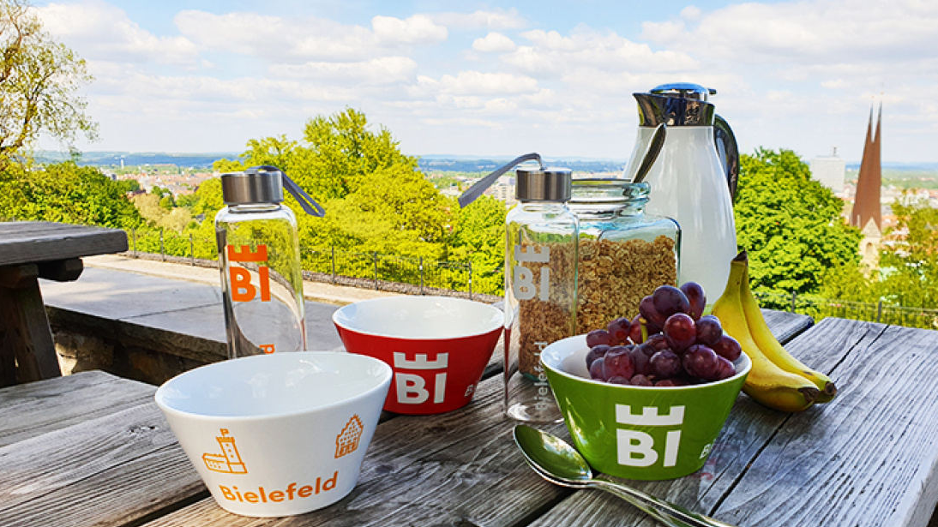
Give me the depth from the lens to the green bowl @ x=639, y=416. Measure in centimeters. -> 52.0 centimeters
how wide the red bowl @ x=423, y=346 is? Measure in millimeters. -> 132 millimeters
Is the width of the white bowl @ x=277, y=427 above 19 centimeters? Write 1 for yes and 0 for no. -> 0
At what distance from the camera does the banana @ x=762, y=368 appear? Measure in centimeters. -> 70.0 centimeters
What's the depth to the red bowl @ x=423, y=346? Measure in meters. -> 0.627 meters
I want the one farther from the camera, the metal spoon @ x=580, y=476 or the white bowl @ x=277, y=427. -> The metal spoon
